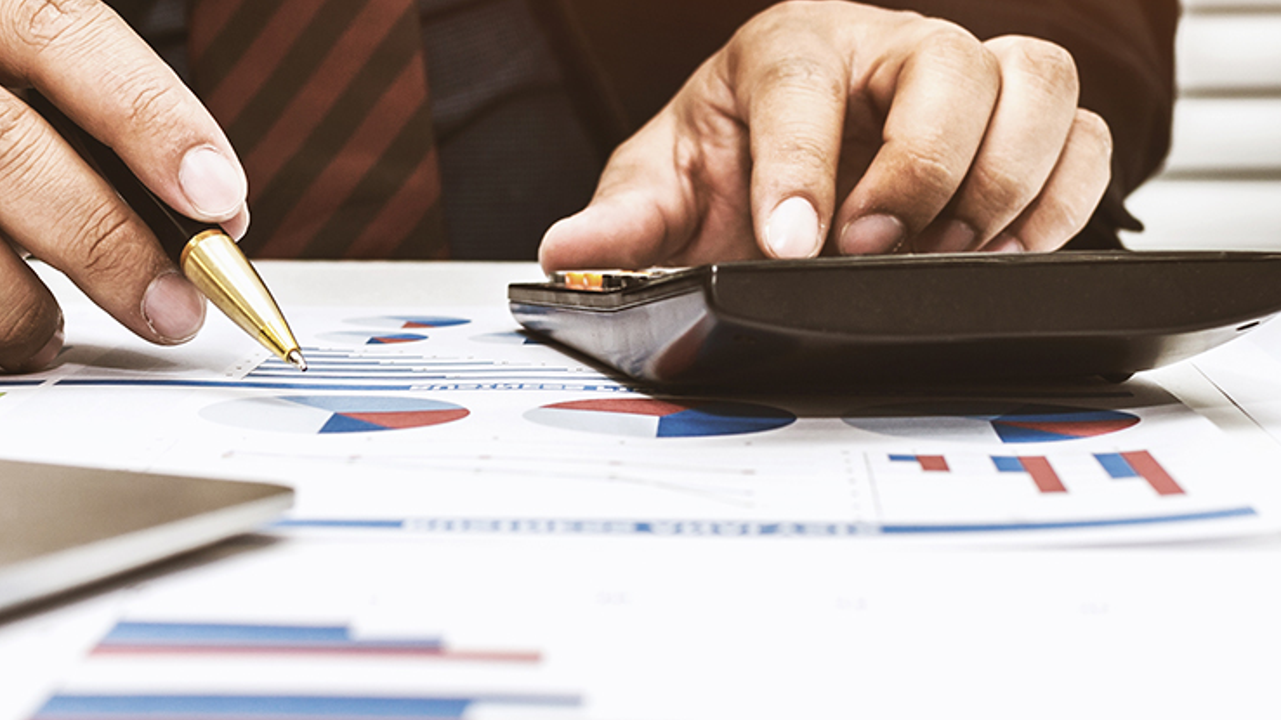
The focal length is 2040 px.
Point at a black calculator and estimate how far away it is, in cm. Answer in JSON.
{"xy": [906, 314], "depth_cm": 38.5}
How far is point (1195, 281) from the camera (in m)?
0.397
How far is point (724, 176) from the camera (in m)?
0.618
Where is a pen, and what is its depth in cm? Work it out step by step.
Pixel: (188, 243)
Edges: (32, 91), (302, 358)
Size in the image = sqrt((302 - 32)**2 + (358 - 91)**2) = 380 px
Real size ~ 8.6 cm
Depth = focal length * real size / size in the image = 2040 * 8.6 / 380 = 46.2 cm
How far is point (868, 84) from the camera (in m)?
0.569
